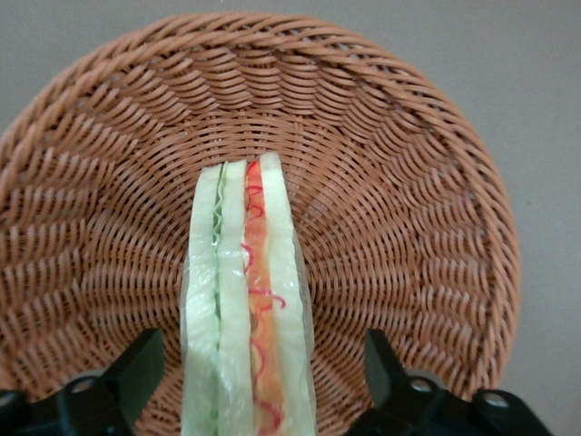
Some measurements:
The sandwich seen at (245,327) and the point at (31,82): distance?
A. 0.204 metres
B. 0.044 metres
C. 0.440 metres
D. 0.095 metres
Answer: A
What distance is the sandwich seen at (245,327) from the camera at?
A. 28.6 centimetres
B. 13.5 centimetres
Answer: B
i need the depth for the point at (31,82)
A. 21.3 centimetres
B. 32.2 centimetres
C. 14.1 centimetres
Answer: A
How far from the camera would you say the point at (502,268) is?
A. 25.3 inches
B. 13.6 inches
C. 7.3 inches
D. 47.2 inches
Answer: C
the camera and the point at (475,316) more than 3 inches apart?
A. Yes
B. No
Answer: A
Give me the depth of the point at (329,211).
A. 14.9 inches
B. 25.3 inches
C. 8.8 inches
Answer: C
